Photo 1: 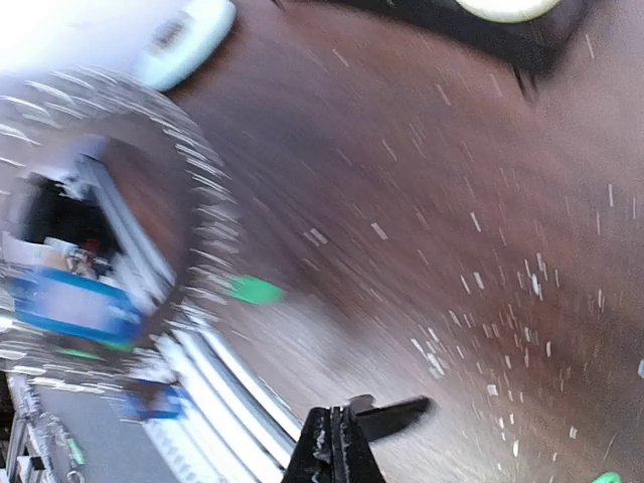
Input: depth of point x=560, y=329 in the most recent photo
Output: Seen from the camera, point x=560, y=329 in the most recent photo lies at a depth of 0.183 metres.
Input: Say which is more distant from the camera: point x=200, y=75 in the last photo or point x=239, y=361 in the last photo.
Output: Depth comparison of point x=200, y=75 in the last photo and point x=239, y=361 in the last photo: the farther is point x=200, y=75 in the last photo.
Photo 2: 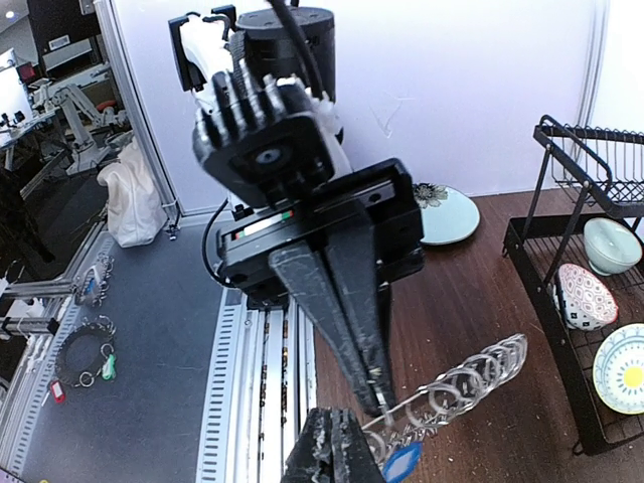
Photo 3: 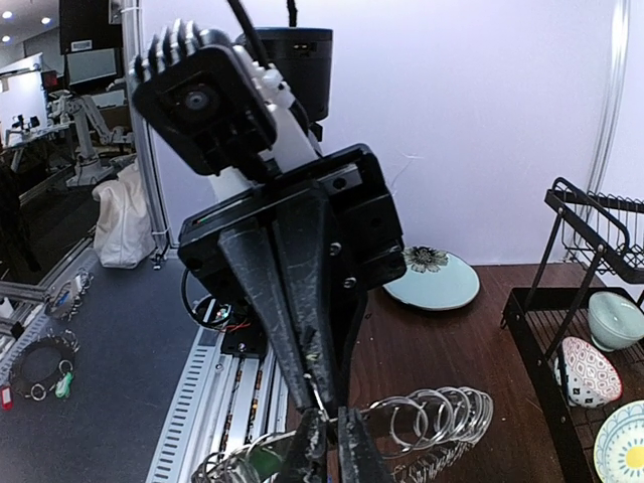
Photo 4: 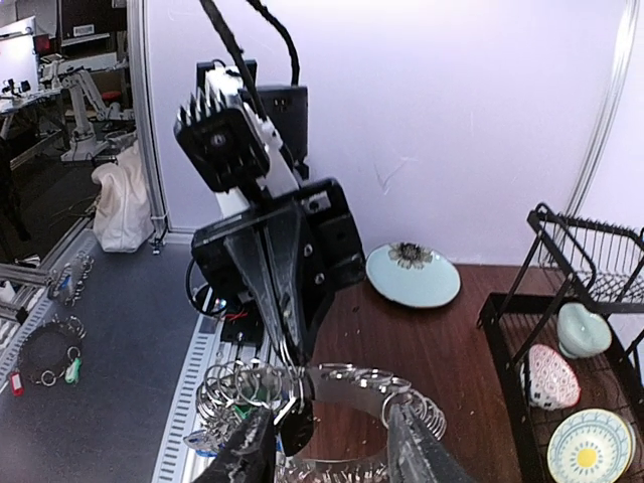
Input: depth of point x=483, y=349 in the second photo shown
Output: Point x=483, y=349 in the second photo shown appears at a camera distance of 0.436 metres.
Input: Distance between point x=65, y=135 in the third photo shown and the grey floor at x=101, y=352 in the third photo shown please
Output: As the crow flies, point x=65, y=135 in the third photo shown to the grey floor at x=101, y=352 in the third photo shown is 4.266 metres.
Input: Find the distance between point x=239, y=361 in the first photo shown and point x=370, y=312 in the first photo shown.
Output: Measured in 3D, the distance from point x=239, y=361 in the first photo shown to point x=370, y=312 in the first photo shown is 0.123 metres.
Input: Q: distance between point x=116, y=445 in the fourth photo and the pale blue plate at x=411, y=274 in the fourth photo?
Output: Point x=116, y=445 in the fourth photo and the pale blue plate at x=411, y=274 in the fourth photo sit about 0.615 metres from each other.
